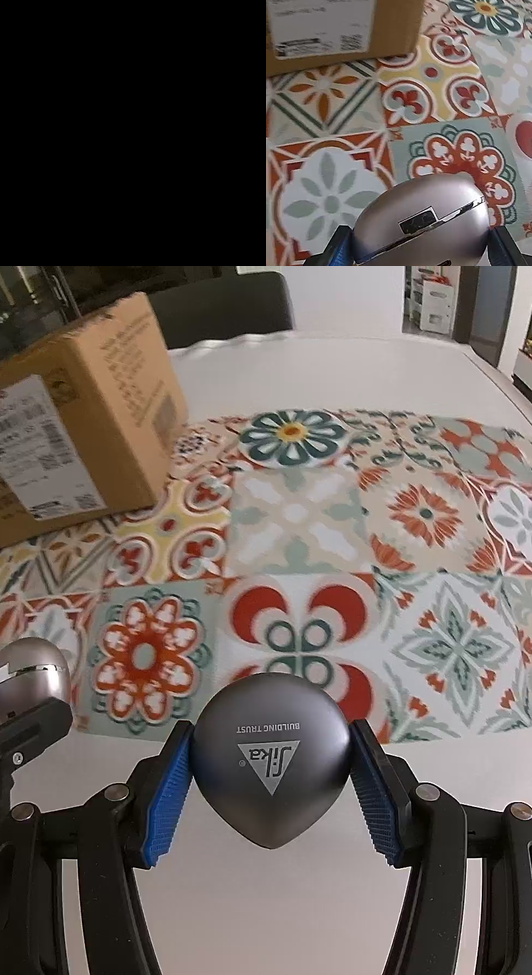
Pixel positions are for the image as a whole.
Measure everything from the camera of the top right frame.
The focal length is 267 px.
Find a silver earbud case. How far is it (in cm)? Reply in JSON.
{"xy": [421, 238], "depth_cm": 10.0}
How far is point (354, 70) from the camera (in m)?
0.21
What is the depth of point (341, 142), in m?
0.19
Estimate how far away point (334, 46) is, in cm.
18.8
